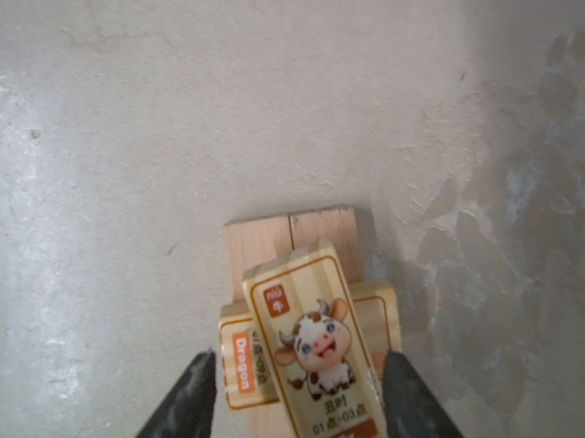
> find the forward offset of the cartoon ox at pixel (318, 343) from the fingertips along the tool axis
Estimated 11 mm.
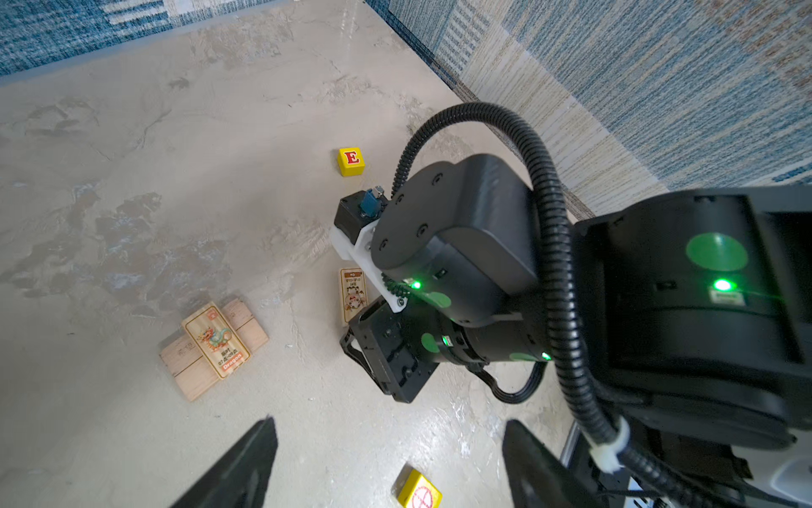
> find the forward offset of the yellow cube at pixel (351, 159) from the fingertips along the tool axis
Estimated 321 mm.
